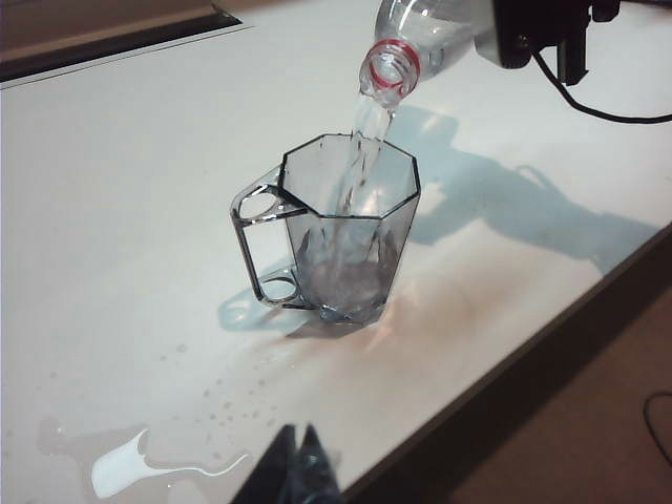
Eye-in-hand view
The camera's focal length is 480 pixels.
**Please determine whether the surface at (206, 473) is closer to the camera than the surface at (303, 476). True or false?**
False

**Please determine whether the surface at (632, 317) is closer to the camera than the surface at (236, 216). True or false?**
False

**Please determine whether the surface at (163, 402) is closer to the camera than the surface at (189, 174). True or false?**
True

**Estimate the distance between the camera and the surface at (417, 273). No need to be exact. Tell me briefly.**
I'd estimate 35 centimetres.

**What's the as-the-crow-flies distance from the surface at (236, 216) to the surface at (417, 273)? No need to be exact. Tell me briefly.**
About 15 centimetres, straight-line.

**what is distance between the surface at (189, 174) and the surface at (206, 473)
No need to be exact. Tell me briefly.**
It comes to 26 centimetres.

